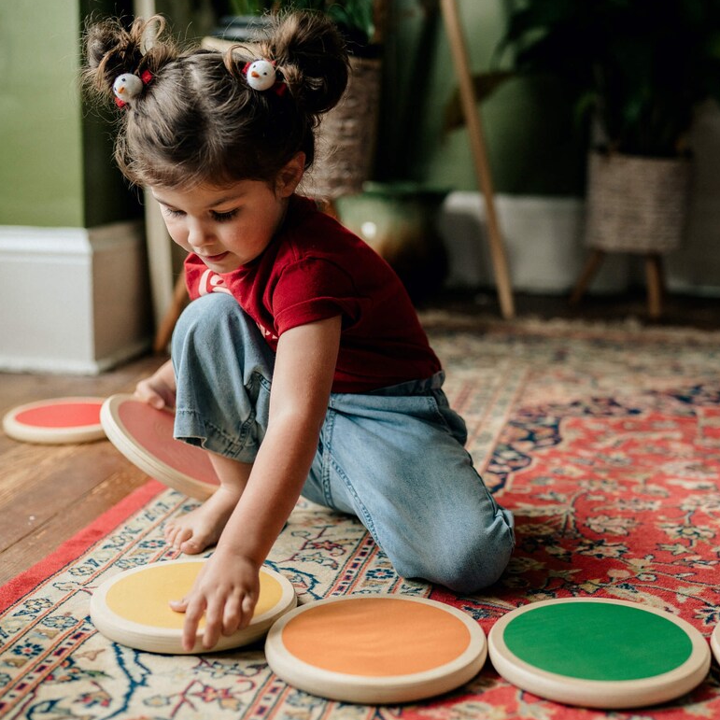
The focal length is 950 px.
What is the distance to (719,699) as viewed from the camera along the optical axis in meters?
0.84

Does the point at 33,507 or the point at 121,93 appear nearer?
the point at 121,93

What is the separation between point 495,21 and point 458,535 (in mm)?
2222

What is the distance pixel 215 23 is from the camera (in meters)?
2.42

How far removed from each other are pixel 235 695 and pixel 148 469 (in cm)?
40

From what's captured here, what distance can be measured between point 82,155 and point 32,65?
20 centimetres

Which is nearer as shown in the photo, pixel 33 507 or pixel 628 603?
pixel 628 603

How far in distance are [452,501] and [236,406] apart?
0.94ft

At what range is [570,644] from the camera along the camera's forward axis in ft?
2.89

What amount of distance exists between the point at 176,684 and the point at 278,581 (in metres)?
0.19

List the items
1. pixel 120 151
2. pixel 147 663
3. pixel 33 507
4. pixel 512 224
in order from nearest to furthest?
pixel 147 663
pixel 120 151
pixel 33 507
pixel 512 224

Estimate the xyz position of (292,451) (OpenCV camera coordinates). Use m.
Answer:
(-0.07, 0.09, 0.92)

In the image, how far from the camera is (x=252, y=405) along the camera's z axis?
1159 mm

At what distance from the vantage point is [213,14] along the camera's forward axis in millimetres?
2421

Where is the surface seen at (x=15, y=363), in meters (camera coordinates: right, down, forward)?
(-0.73, 0.01, 2.02)

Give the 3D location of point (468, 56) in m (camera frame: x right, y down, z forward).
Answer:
(0.33, -0.92, 2.87)

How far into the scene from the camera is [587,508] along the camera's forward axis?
1313 mm

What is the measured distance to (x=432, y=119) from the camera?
3.00 meters

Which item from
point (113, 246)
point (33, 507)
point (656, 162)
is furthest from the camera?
point (656, 162)

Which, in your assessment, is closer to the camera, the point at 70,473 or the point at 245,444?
the point at 245,444

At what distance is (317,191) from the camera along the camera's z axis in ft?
7.17

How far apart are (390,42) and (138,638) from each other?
7.95ft

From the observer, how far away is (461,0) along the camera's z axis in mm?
2869
